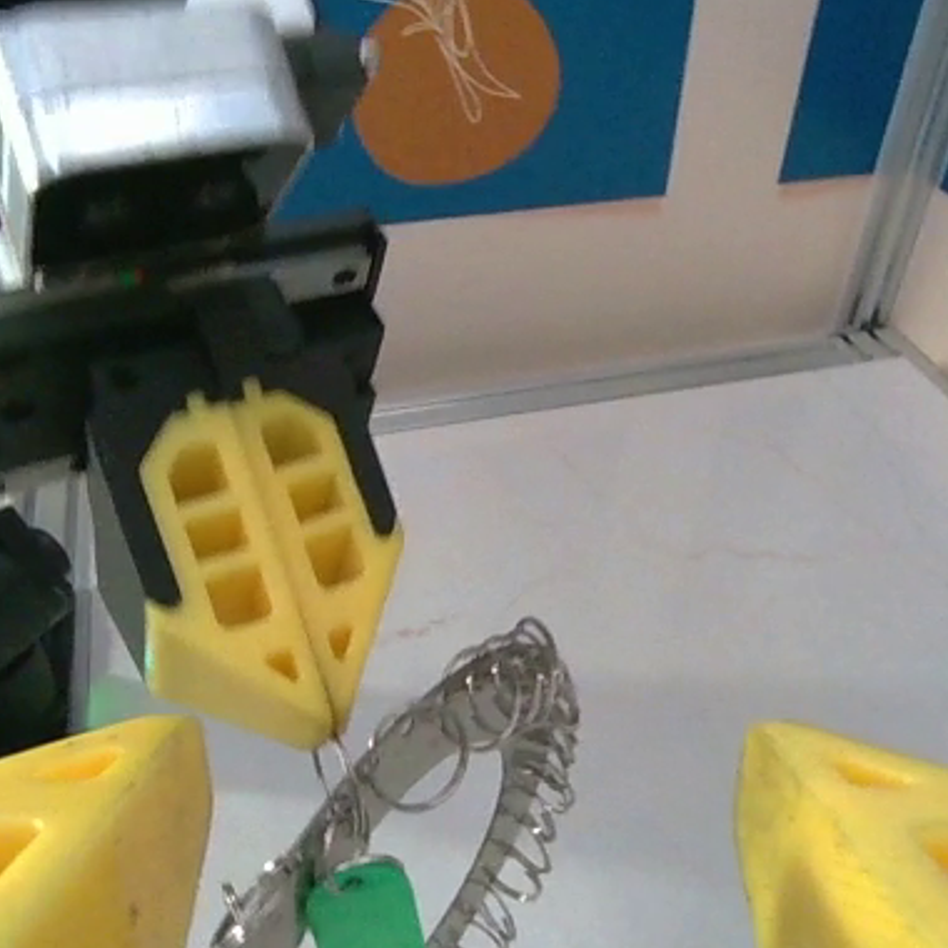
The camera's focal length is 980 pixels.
For the tool to point directly at the green key, does it move up or down in the camera picture?
Down.
what's the forward distance to the green key from the fingertips along the gripper's pointing direction
Roughly is fine. Say it as you would aloud.
Five centimetres.
In this picture, the green key is left of the gripper or right?
Left.
